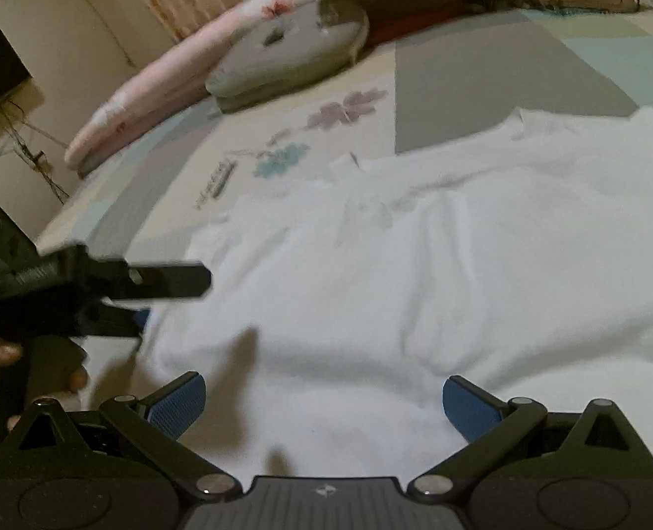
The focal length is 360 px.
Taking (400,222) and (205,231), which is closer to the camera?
(400,222)

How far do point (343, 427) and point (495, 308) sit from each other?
0.295 ft

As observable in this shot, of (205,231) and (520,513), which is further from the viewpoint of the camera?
(205,231)

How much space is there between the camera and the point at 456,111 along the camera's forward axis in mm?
319

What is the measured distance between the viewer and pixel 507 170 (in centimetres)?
20.5

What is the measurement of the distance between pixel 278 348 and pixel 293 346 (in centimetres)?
1.0

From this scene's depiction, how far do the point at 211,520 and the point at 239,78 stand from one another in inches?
26.08

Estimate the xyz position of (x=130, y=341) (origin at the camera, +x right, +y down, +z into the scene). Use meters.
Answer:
(-0.178, 0.066, 0.296)

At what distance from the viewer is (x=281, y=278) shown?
0.784ft

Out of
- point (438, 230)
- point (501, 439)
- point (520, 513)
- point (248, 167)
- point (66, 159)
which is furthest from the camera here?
point (66, 159)

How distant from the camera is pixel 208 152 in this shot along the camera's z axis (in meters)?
0.548

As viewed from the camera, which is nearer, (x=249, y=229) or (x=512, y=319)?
(x=512, y=319)

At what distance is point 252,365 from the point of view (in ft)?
0.670

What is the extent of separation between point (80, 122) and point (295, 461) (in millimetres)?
2329

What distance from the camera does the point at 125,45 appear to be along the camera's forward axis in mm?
2054

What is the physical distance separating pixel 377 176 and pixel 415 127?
9.2 cm

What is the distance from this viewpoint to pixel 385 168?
28.7cm

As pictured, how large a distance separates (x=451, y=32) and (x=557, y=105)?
33.8 cm

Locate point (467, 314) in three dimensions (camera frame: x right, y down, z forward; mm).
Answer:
(66, 23, 165)

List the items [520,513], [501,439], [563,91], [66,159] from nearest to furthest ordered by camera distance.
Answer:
[520,513] → [501,439] → [563,91] → [66,159]

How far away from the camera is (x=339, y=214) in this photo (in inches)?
10.00

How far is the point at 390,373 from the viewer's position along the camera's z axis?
0.165 meters

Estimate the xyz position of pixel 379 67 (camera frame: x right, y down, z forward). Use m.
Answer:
(0.079, -0.298, 0.496)
